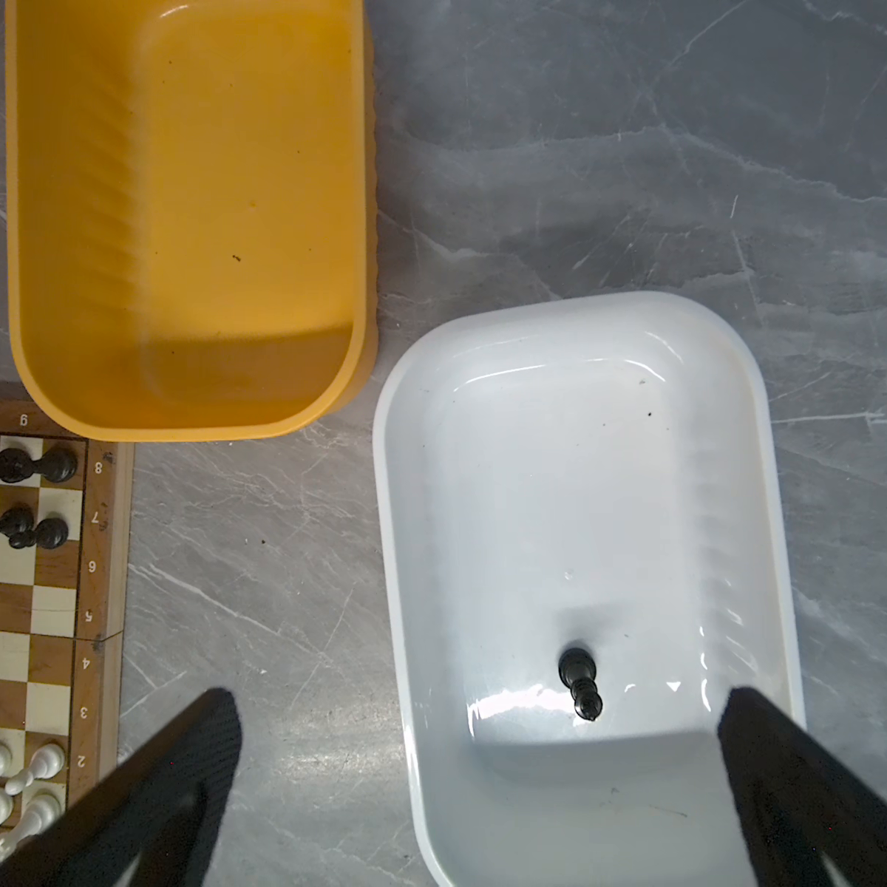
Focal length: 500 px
wrist view, how much up or down to line the jaws with the empty yellow tub at 185,230? Round it. Write numbers in words. -> Up: five centimetres
Is the gripper currently to the right of the white tub at 744,538, so that it must move left? -> No
Quick check: fingertips to the empty yellow tub at 185,230, along the approach axis, how far? Round it. Write numbers in words. -> Twenty-four centimetres
